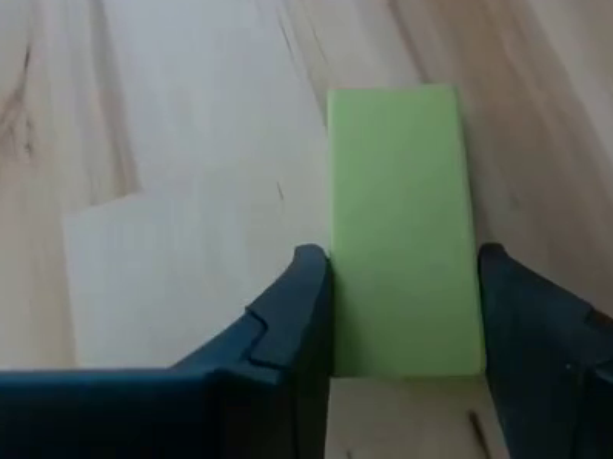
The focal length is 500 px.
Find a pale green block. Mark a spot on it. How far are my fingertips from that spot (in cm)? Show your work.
Where the fingertips would meet: at (400, 273), depth ≈ 11.0 cm
Pale green block: at (408, 328), depth ≈ 9.2 cm
Ahead = object depth - fingertip depth = 9.2 - 11.0 = -1.8 cm
Right of the fingertips ≈ 0.0 cm
Down from the fingertips ≈ 0.7 cm
Straight-line distance = √(ahead² + right² + down²) = √((-1.8)² + 0.0² + 0.7²) = 1.9 cm
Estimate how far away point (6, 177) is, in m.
0.12
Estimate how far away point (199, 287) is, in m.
0.11
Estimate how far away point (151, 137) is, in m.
0.12
